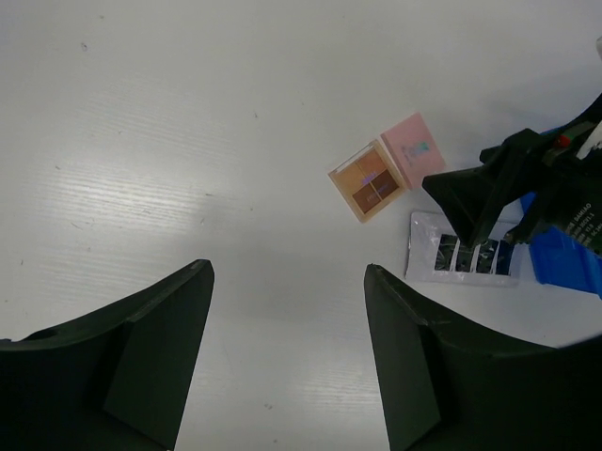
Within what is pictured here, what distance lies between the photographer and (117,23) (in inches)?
13.68

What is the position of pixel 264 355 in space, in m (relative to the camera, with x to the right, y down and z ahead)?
(-0.039, 0.135, 0.393)

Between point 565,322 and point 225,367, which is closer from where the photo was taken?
point 225,367

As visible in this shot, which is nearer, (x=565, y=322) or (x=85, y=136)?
(x=85, y=136)

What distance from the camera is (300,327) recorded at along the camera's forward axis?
40.2 centimetres

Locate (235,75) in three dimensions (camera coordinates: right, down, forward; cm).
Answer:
(-6.7, -15.7, 37.6)

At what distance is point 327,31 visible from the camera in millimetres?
398

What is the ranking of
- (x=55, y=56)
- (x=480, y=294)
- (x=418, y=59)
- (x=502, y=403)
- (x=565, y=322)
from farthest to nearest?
(x=565, y=322)
(x=480, y=294)
(x=418, y=59)
(x=55, y=56)
(x=502, y=403)

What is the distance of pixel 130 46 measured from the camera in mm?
351

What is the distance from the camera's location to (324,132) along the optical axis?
1.317ft

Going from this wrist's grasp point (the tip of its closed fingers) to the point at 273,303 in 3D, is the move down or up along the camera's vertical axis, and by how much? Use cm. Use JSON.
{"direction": "down", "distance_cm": 6.2}

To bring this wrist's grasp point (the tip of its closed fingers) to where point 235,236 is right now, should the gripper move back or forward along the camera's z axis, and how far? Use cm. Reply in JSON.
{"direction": "forward", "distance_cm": 23.2}

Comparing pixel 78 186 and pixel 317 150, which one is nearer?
pixel 78 186

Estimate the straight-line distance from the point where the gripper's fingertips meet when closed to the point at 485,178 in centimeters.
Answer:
18.4

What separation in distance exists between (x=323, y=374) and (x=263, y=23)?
15.03 inches

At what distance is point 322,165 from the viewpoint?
1.318 ft

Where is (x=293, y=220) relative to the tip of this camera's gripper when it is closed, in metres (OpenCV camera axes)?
(-0.001, -0.026, 0.247)

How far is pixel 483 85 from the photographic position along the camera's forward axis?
1.473 feet

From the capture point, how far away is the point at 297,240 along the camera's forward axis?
0.398 m

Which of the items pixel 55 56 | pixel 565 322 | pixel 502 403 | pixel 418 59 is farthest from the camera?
pixel 565 322

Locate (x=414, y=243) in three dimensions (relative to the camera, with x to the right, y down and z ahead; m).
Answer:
(0.132, 0.017, 0.431)

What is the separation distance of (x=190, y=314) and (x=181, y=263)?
0.258 meters

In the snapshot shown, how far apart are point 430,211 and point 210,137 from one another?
26.3cm

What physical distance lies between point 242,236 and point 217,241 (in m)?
0.025

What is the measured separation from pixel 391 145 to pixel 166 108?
24.2cm

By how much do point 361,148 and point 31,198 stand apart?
1.081ft

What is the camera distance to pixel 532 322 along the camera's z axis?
0.480 meters
